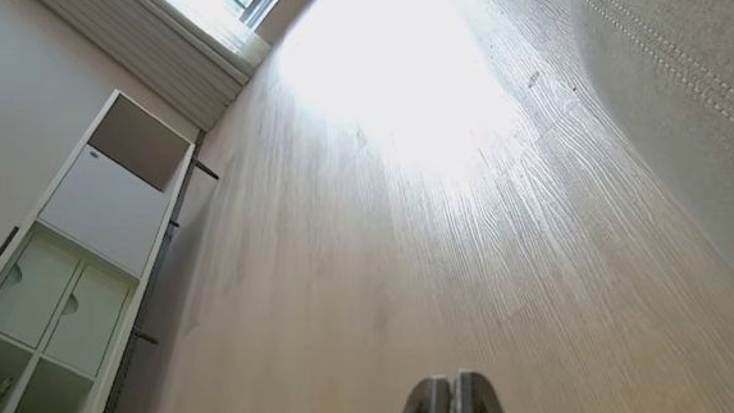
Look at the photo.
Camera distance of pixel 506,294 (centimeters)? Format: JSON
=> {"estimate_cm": 83.8}
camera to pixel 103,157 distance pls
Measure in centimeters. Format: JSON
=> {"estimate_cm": 228.8}
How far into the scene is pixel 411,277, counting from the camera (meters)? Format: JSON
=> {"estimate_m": 1.072}
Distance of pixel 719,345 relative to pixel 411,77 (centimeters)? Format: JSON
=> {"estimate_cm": 121.3}
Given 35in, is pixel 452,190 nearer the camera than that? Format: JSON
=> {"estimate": false}
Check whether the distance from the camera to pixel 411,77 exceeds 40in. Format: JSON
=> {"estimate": true}
